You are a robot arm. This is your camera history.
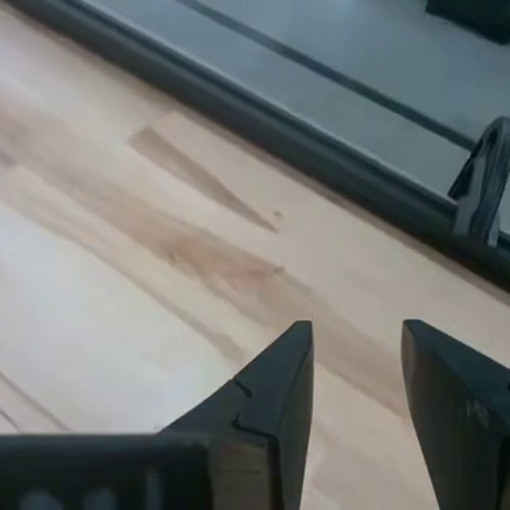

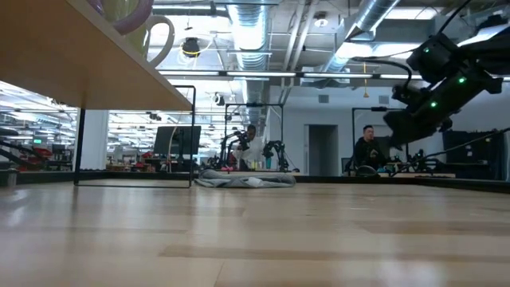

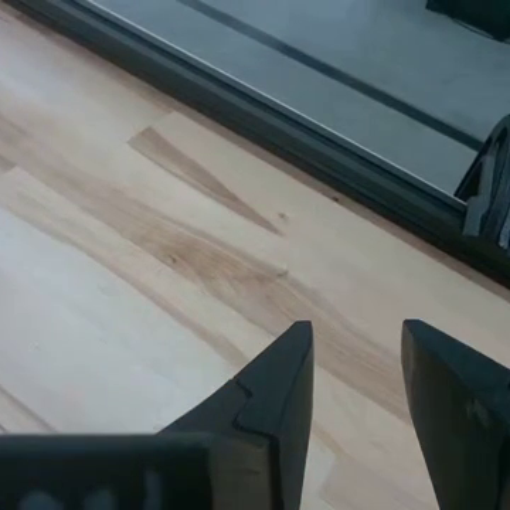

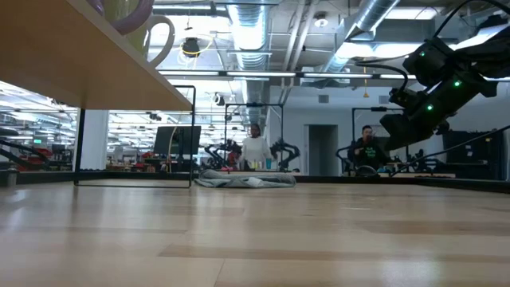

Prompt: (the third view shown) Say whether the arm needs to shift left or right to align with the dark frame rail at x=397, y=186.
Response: right

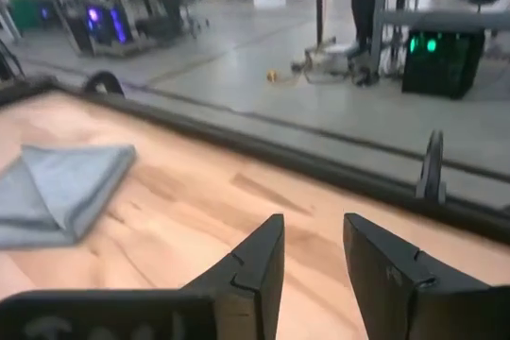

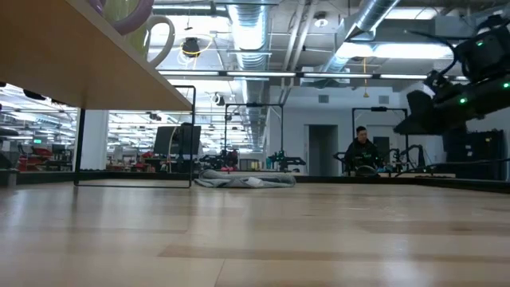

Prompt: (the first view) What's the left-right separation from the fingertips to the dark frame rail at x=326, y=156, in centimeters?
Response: left by 0.3 cm

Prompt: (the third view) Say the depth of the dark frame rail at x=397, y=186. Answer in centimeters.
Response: 25.3 cm

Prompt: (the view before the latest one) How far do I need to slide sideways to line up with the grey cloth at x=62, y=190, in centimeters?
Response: left by 23.9 cm

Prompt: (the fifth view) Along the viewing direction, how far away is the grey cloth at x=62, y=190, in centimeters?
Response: 31.1 cm

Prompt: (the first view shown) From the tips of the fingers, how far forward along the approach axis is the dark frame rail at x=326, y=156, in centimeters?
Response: 17.8 cm

